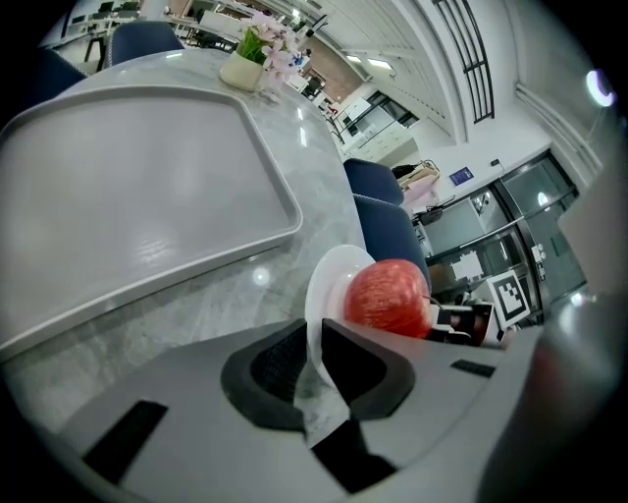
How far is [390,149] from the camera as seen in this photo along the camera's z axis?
9.329ft

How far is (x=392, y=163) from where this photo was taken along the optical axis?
308.5 cm

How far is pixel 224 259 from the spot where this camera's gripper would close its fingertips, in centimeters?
9.0

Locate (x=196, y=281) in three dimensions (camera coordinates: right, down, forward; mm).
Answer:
(-87, 24, 92)

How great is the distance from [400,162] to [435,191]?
3.905 ft

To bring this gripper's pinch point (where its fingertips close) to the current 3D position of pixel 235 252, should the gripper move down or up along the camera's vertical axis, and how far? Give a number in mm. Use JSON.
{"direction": "up", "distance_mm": 50}

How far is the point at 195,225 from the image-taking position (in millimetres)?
99

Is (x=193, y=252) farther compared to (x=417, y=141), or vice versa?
(x=417, y=141)

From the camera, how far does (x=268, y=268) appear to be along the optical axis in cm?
13.9

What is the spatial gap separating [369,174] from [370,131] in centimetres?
425.4

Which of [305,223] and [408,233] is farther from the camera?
[408,233]

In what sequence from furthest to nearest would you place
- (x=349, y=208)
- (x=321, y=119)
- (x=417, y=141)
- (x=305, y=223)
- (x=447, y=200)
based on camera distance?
(x=417, y=141) → (x=447, y=200) → (x=321, y=119) → (x=349, y=208) → (x=305, y=223)

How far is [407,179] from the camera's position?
2408 millimetres

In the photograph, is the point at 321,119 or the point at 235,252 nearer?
the point at 235,252

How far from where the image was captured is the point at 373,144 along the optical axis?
3218 millimetres

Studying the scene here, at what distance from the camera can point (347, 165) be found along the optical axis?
768 mm

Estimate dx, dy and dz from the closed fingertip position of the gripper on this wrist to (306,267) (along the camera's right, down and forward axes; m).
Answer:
(-0.017, -0.031, 0.063)

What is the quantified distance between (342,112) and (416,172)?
385.6 cm

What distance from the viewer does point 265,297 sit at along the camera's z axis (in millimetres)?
126

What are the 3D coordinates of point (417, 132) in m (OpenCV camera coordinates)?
(2.594, -2.935, 2.698)

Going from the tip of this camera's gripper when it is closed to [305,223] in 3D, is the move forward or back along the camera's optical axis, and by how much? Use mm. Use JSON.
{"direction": "forward", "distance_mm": 93}

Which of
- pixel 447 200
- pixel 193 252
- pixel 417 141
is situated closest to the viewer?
pixel 193 252

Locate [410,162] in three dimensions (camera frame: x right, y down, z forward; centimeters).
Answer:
(224.8, -201.2, 282.1)

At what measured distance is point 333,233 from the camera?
0.240m

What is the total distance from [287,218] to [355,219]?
0.207 metres

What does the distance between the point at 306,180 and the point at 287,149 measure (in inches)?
2.97

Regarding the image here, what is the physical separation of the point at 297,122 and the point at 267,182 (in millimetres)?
332
